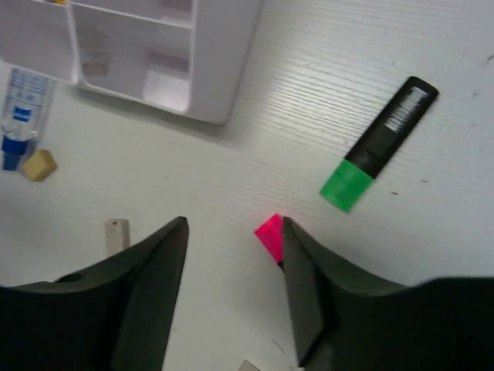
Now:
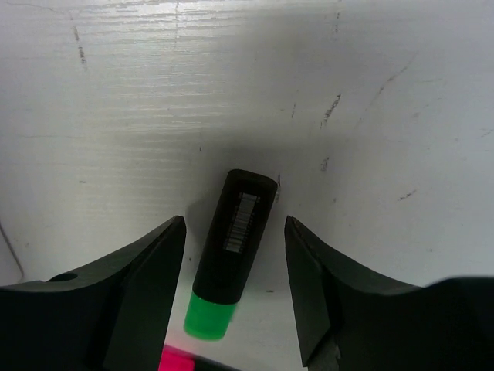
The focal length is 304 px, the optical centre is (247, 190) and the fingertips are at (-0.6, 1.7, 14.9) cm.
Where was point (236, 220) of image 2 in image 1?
[403, 105]
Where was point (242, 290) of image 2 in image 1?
[381, 171]
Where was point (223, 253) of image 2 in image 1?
[382, 129]
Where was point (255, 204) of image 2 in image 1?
[421, 97]
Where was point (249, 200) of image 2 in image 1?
[418, 93]
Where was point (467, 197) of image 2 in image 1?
out of view
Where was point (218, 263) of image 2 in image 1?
[376, 136]
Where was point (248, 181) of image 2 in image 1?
[421, 81]
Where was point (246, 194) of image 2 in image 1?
[418, 88]
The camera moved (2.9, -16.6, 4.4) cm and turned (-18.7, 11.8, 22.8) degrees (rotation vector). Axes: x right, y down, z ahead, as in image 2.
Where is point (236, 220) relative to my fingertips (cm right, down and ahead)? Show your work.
In image 1: (403, 105)
Lens distortion: small
Without the rotation = (403, 105) rotated by (18.7, -11.8, -22.8) degrees = (283, -55)
Parallax in y = -55 − 220 = -275 px
Pixels from centre = -55 − 190 = -245 px
Depth = (focal length × move down − pixels from centre × move ahead) / parallax = (304 × (-16.6) − (-245) × 4.4) / (-275) = (-5046.4 − (-1078)) / (-275) = -3968.4 / (-275) = 14.4 cm
Right of the camera = (x − centre x) × depth / focal length = (236 − 247) × 14.4 / 304 = -0.5 cm
Down from the camera = (y − centre y) × depth / focal length = (220 − 190) × 14.4 / 304 = 1.4 cm
Offset = (right, down, depth) − fingertips = (-0.5, 1.4, 14.4) − (-0.6, 1.7, 14.9) = (0.1, -0.3, -0.5) cm
Would the fingertips close on that exact spot? yes
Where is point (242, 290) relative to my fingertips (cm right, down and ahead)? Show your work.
In image 1: (381, 171)
Lens distortion: small
Without the rotation = (381, 171) rotated by (18.7, -11.8, -22.8) degrees = (284, 31)
Parallax in y = 31 − 290 = -259 px
Pixels from centre = 31 − 190 = -159 px
Depth = (focal length × move down − pixels from centre × move ahead) / parallax = (304 × (-16.6) − (-159) × 4.4) / (-259) = (-5046.4 − (-699.6)) / (-259) = -4346.8 / (-259) = 16.8 cm
Right of the camera = (x − centre x) × depth / focal length = (242 − 247) × 16.8 / 304 = -0.3 cm
Down from the camera = (y − centre y) × depth / focal length = (290 − 190) × 16.8 / 304 = 5.5 cm
Offset = (right, down, depth) − fingertips = (-0.3, 5.5, 16.8) − (-0.6, 1.7, 14.9) = (0.3, 3.8, 1.9) cm
Would the fingertips close on that exact spot? no
